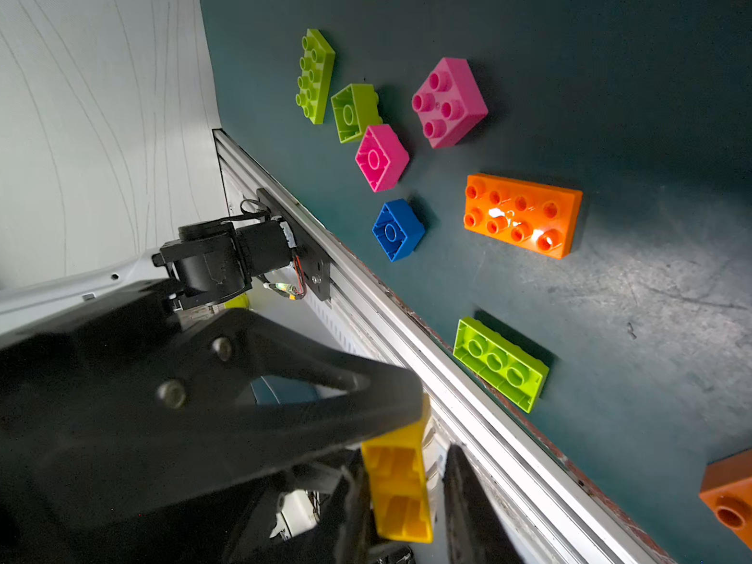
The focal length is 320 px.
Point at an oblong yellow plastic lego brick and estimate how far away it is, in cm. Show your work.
Location: (397, 493)
Edges: (366, 469), (424, 468)
Apparent size = sqrt((424 - 366)**2 + (469 - 468)**2) = 58 px
Real size ~ 1.6 cm
Distance from the camera = focal length * real size / apparent size = 320 * 1.6 / 58 = 8.8 cm
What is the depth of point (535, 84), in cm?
16.0
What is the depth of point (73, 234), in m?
0.563
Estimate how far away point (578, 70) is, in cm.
14.5
